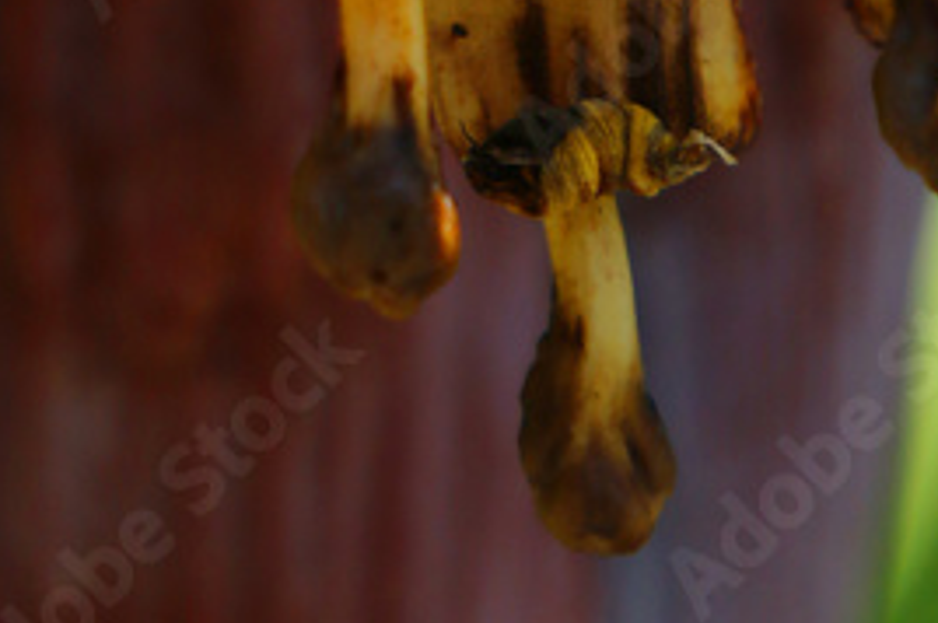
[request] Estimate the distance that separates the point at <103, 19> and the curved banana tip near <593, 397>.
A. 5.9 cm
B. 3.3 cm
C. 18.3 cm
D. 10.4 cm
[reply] B.
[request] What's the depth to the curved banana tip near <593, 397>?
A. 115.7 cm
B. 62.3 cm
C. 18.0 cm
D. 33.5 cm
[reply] C.
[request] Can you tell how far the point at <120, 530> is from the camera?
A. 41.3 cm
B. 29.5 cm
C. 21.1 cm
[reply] C.
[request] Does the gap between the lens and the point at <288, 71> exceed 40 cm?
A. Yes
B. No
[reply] B.
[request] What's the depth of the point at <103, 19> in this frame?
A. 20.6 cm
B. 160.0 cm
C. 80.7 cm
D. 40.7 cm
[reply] A.
